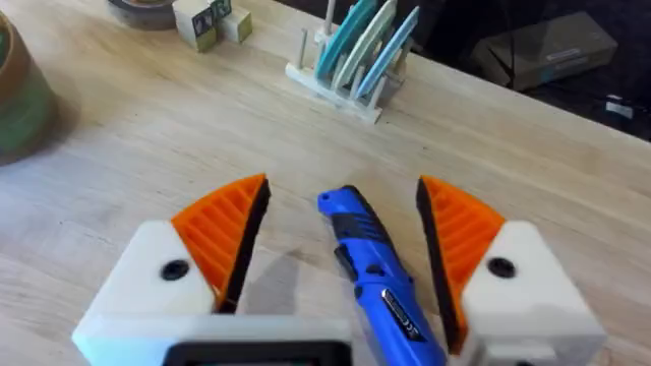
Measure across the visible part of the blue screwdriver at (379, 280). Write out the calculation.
Actual span ≈ 5.0 cm
Edges: (354, 291), (405, 270)
Apparent span = √((405 - 354)² + (291 - 270)²) = 55 px
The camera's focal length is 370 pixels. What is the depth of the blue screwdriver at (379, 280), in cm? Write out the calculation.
Depth = focal length × actual span / apparent span = 370 × 5.0 / 55 = 33.6 cm
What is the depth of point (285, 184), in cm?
39.9
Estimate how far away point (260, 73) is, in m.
0.459
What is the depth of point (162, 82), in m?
0.435
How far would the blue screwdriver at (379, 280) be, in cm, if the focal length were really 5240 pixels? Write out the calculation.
Depth = focal length × actual span / apparent span = 5240 × 5.0 / 55 = 476.4 cm
